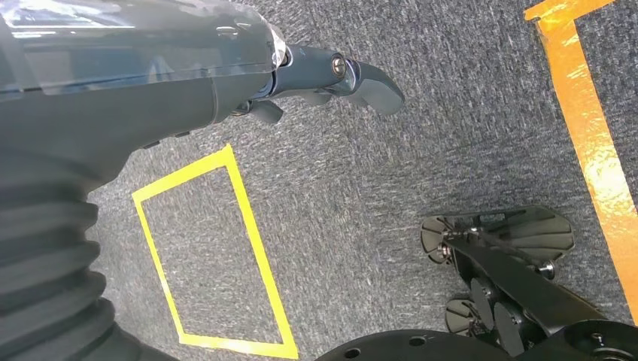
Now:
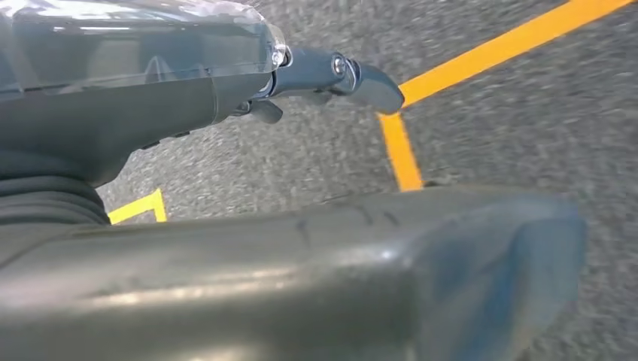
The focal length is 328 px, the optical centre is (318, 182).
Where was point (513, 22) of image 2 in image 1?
out of view
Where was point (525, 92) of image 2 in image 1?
out of view
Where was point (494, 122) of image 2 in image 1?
[604, 49]
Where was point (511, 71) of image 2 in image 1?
out of view
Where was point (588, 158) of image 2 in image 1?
out of view
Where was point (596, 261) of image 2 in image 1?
out of view
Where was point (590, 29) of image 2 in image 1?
out of view
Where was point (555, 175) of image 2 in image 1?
out of view
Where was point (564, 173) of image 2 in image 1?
out of view
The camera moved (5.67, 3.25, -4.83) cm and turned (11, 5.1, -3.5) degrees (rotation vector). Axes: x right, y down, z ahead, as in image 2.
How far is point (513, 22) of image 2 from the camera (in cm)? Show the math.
In image 1: out of view, so can't triangulate
Depth by eye: about 51.2 cm
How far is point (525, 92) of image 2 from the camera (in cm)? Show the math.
In image 1: out of view, so can't triangulate
Depth by eye: about 51.0 cm
